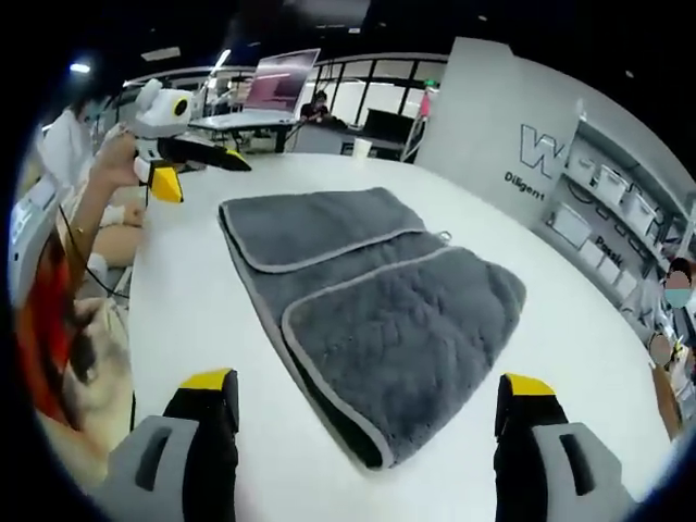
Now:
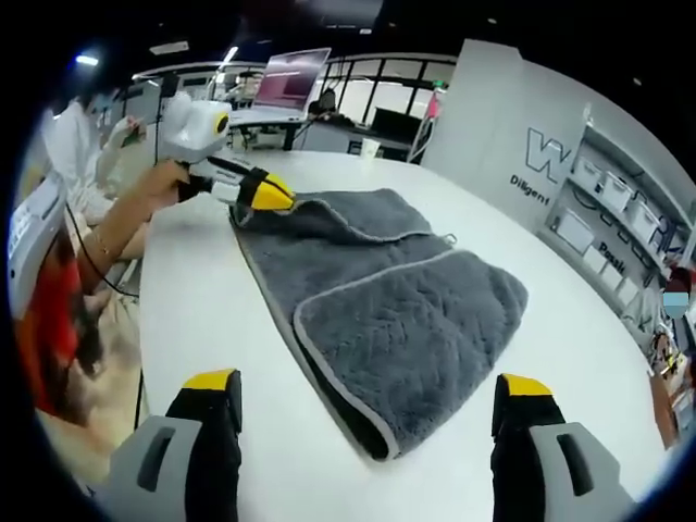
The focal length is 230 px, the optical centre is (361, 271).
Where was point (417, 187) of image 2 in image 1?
[410, 186]
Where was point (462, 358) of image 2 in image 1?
[460, 358]
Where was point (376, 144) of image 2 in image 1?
[368, 143]
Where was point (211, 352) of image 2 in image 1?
[198, 358]
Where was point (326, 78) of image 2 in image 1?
[318, 81]
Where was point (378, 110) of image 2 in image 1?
[371, 111]
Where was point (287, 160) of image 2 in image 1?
[278, 162]
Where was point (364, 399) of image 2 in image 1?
[356, 405]
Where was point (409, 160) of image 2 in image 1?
[402, 159]
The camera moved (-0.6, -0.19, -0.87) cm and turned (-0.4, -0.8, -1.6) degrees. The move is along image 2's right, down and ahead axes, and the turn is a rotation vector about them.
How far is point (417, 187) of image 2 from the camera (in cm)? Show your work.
In image 1: (410, 186)
Lens distortion: small
With the camera's turn undone = (410, 186) rotated by (0.4, 0.8, 1.6) degrees = (416, 185)
Parallax in y = 185 − 187 = -2 px, too small to triangulate
Estimated depth ≈ 69.6 cm
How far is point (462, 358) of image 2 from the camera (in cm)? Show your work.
In image 1: (460, 358)
Lens distortion: too large to triangulate
Estimated depth ≈ 19.0 cm
